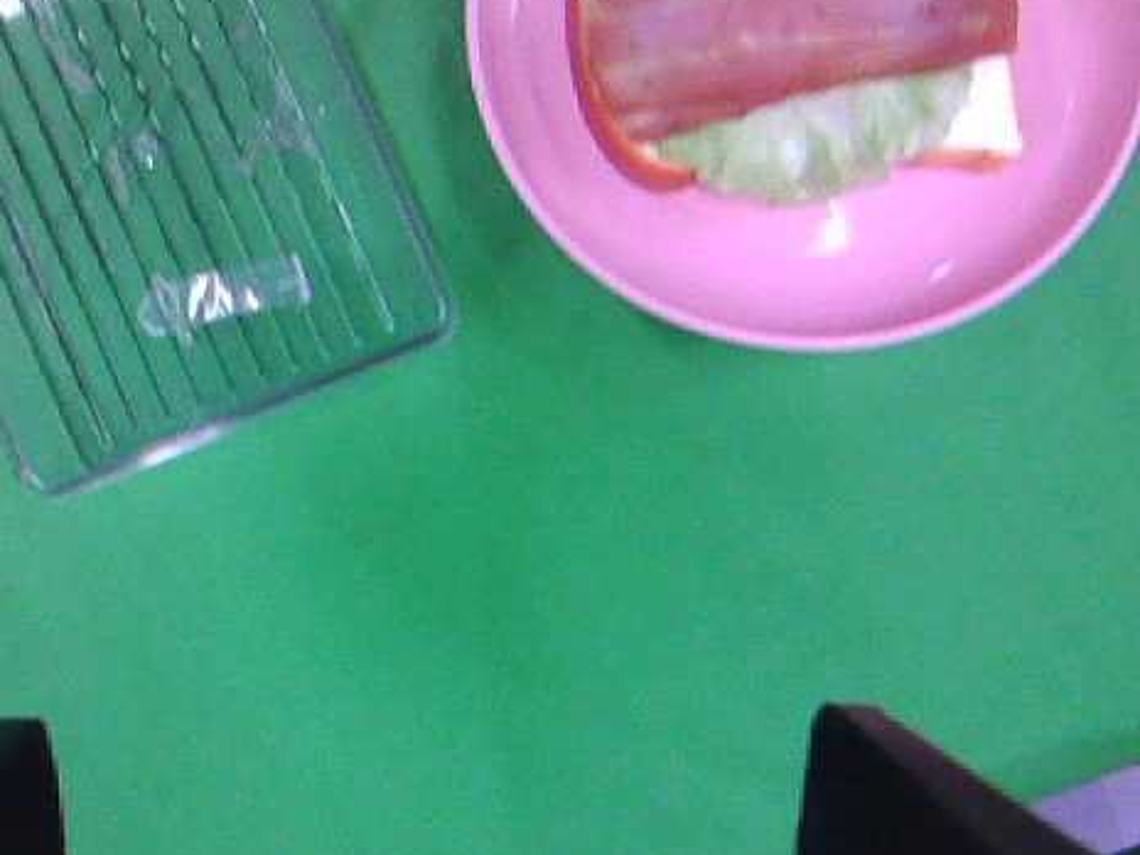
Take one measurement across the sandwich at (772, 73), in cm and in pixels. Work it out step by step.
Real size ≈ 13.4 cm
Edges: (573, 73), (1011, 73)
Apparent size = 1011 - 573 = 438 px
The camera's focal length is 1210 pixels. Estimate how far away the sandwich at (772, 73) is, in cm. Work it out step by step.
Distance from the camera = focal length · real size / apparent size = 1210 · 13.4 / 438 = 37.0 cm
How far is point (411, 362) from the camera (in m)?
0.395
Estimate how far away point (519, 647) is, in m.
0.393
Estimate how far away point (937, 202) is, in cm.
39.7
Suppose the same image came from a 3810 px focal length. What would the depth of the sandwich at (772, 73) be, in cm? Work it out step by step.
Distance from the camera = focal length · real size / apparent size = 3810 · 13.4 / 438 = 116.6 cm
